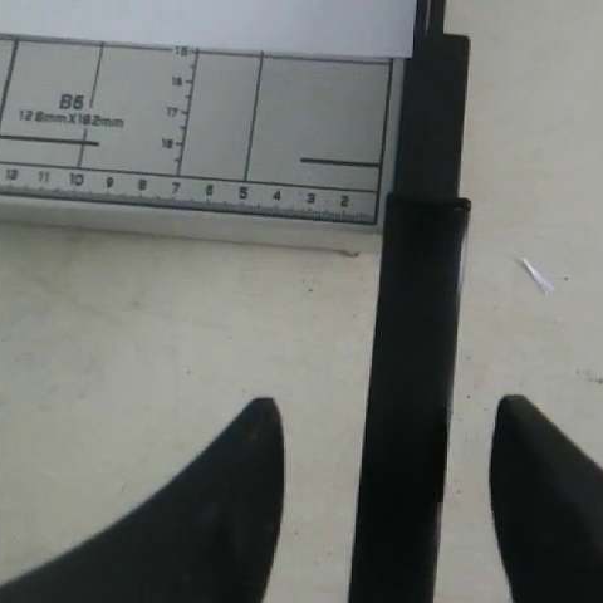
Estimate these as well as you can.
**In the gripper frame, how far must I translate up or down so I'm aligned with the paper at (349,28), in mm?**
76 up

**How far should the end effector advance along its axis to be level with the paper at (349,28), in mm?**
108

**What left-right shift would put the TCP in line with the paper at (349,28), in mm?**
11 left

